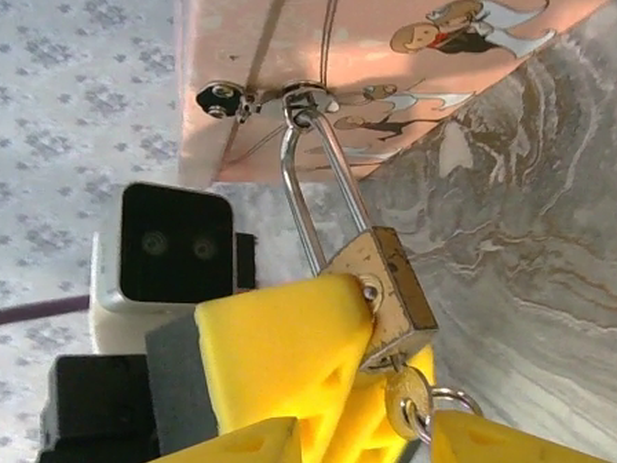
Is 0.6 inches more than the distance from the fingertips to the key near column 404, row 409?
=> no
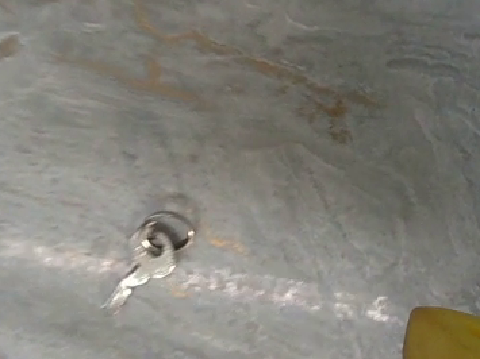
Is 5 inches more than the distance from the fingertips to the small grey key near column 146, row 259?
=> yes
